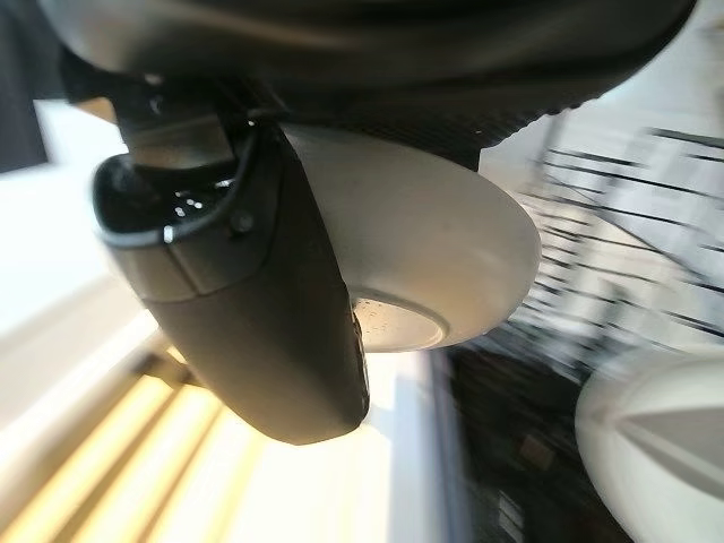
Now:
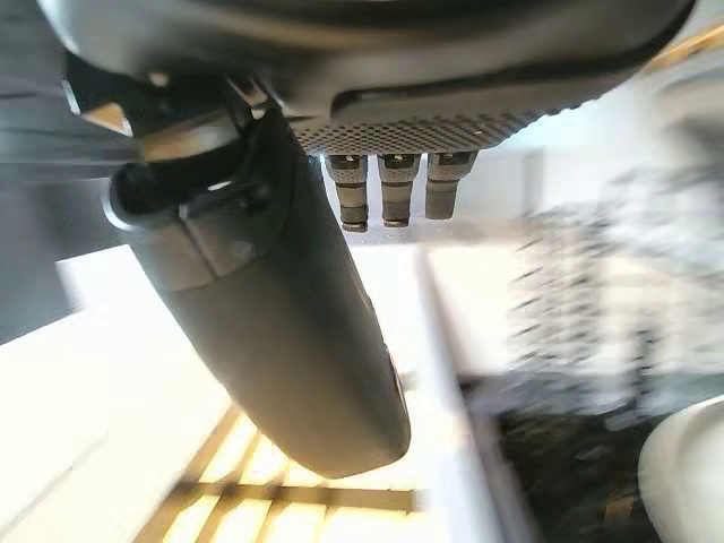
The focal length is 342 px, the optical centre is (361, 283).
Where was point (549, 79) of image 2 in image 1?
on the gripper
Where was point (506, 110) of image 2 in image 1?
on the gripper
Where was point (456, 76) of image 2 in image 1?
on the gripper
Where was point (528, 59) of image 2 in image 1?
on the gripper
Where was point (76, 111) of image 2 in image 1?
on the gripper
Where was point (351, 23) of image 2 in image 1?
on the gripper
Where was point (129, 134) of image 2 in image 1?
on the gripper
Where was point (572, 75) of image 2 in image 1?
on the gripper
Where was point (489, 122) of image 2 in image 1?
on the gripper
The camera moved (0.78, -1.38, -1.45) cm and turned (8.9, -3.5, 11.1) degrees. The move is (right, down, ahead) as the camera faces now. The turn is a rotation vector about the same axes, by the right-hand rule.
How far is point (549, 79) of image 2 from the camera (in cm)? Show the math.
Same point in image 1: it moves with the camera, so can't triangulate
Depth by eye ≈ 5.8 cm
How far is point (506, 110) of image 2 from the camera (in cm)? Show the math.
Same point in image 1: it moves with the camera, so can't triangulate
Depth by eye ≈ 6.8 cm
